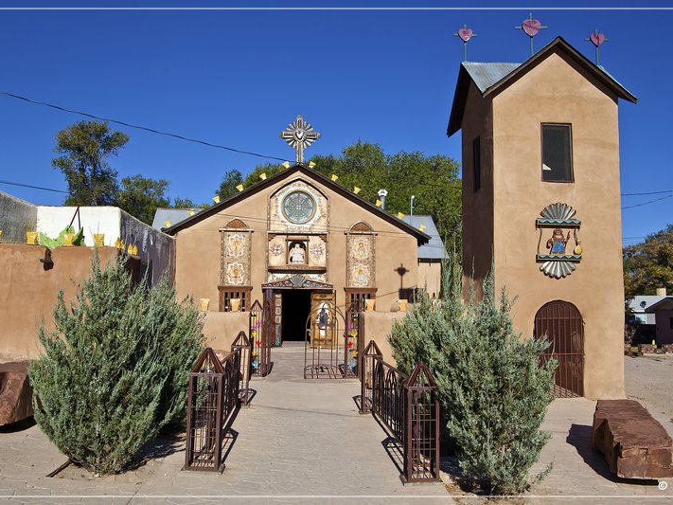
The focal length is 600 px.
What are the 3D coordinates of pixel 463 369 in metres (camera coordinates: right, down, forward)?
(1.48, 1.36, 7.00)

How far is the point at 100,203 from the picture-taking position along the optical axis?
150ft

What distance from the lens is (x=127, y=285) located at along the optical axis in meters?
7.54

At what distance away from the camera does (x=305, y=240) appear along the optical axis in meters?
24.6

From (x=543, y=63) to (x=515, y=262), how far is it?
4883mm

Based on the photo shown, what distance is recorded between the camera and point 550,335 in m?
14.2

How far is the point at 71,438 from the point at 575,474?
6447mm

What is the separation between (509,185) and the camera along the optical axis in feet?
46.2

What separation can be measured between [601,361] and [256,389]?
803cm

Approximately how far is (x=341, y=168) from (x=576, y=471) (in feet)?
182

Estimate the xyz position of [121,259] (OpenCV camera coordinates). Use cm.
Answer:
(-286, 9, 814)

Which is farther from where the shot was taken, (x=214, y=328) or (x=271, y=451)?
(x=214, y=328)

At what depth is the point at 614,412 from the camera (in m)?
9.08

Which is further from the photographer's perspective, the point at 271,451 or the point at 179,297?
the point at 179,297

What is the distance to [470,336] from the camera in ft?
23.1

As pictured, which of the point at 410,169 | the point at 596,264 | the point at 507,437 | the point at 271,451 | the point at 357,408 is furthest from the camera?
the point at 410,169

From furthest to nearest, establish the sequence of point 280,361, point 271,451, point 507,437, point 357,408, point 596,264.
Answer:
point 280,361, point 596,264, point 357,408, point 271,451, point 507,437

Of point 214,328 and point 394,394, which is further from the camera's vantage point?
point 214,328

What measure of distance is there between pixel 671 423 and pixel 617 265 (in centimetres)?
373

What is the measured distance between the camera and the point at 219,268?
2385cm

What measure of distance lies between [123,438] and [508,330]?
4.65m

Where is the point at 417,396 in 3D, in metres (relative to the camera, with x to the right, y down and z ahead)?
(1.01, 1.79, 7.49)

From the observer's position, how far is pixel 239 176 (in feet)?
208
